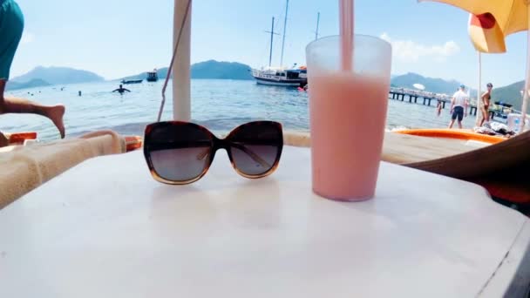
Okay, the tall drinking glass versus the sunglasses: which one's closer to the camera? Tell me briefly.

Looks like the tall drinking glass.

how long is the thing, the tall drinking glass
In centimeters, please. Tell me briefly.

It's 13.9 cm long.

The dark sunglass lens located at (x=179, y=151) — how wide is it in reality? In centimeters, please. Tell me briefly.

It's about 5.9 cm across.

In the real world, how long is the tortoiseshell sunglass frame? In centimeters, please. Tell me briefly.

14.6 cm end to end.

